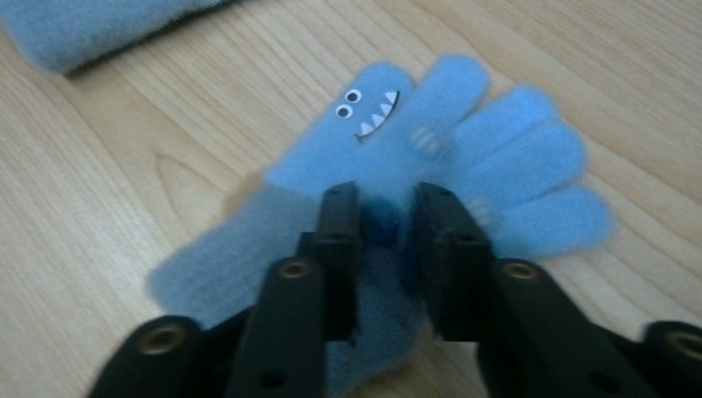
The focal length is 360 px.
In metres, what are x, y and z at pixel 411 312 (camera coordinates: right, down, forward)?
(0.015, 0.028, 0.089)

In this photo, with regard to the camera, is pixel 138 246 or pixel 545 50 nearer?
pixel 138 246

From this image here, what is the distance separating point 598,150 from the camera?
12.4 centimetres

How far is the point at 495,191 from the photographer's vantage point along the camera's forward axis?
3.81 inches

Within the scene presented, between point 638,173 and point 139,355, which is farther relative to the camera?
point 638,173

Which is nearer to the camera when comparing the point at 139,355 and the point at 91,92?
the point at 139,355

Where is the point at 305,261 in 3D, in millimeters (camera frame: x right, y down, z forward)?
(-9, 13, 73)

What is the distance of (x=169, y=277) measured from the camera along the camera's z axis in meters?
0.098

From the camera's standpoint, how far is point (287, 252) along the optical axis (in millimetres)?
92

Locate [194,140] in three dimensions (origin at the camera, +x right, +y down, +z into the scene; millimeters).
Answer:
(-54, -20, 125)

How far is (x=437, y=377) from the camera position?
102 mm

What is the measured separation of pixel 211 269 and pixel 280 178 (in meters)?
0.030

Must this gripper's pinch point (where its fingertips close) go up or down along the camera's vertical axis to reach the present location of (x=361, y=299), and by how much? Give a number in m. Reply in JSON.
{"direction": "down", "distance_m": 0.018}

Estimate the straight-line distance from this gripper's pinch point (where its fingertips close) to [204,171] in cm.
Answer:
6.1

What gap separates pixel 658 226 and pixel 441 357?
0.273 feet

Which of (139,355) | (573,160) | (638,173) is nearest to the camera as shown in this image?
(139,355)

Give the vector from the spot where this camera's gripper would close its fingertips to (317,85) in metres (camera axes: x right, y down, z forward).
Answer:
(-0.021, -0.048, 0.020)

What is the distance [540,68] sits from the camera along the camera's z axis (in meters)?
0.135

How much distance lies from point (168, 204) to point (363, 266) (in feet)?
0.231

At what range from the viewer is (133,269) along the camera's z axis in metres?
0.111

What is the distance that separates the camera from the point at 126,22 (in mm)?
127

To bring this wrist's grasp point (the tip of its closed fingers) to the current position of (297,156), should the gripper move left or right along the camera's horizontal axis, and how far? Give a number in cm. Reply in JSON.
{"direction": "left", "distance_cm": 2.4}

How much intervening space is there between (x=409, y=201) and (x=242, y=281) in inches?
1.87

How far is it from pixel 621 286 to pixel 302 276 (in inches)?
3.99

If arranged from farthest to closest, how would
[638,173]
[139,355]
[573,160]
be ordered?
[638,173], [573,160], [139,355]

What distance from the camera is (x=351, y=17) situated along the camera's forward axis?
143mm

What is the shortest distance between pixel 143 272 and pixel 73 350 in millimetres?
28
